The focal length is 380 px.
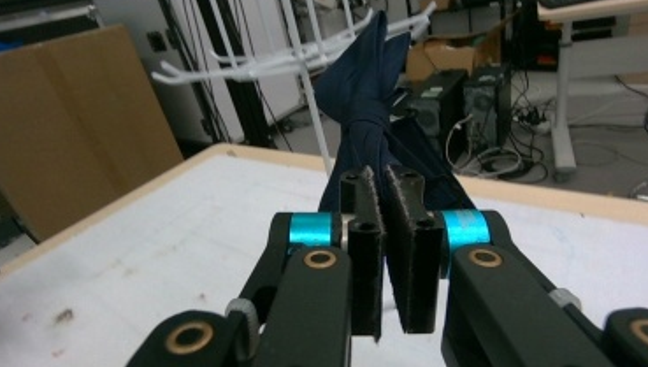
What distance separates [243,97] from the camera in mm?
1537

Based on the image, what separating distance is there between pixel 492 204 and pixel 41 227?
1.960m

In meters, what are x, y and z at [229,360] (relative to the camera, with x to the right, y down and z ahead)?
(-0.013, 0.024, 0.053)

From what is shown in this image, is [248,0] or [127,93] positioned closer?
[127,93]

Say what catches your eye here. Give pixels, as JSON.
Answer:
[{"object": "dark navy fabric bow tie", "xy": [371, 86]}]

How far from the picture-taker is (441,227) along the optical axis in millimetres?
78

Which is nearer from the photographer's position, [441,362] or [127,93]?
[441,362]

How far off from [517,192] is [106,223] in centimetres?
57.6

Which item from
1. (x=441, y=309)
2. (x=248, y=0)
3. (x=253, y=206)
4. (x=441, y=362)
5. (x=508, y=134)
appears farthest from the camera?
(x=248, y=0)

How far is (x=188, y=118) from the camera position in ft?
8.127

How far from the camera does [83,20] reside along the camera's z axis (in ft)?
6.500

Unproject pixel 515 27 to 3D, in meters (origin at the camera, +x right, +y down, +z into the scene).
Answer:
(1.268, -1.036, 2.467)

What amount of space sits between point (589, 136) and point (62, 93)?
238.7 cm

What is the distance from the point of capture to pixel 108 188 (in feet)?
6.295

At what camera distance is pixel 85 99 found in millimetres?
1790

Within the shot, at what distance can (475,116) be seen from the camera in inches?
65.83

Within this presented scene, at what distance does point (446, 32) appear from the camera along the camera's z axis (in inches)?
119.52

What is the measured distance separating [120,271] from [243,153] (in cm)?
34.0
